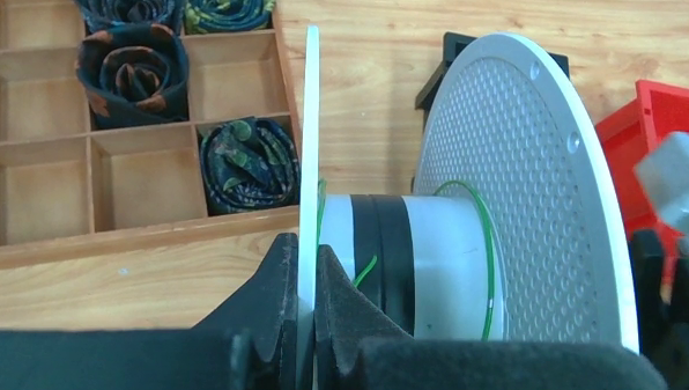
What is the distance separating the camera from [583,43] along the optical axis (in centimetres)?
59.2

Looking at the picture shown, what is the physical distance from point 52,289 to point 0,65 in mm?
198

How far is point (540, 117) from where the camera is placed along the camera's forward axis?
0.14 m

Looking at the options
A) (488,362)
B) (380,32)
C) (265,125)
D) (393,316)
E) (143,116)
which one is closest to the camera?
(488,362)

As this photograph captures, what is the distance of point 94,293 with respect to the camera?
394 millimetres

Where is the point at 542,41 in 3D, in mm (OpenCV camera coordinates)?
(224, -175, 580)

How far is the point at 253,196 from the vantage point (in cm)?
39.2

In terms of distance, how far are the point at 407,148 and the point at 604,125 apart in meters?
0.21

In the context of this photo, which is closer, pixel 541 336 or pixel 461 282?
pixel 541 336

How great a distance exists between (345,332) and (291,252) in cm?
5.0

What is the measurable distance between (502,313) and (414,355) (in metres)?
0.12

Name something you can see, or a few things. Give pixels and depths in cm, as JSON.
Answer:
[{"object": "spool", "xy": [517, 198], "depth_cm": 14.6}]

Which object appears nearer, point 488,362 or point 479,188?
point 488,362

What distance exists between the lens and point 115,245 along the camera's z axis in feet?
1.25

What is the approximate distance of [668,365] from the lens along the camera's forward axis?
0.710 ft

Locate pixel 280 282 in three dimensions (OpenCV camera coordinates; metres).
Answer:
(-0.014, 0.019, 0.105)

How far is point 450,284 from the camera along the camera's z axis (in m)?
0.15

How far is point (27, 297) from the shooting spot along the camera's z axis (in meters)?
0.38
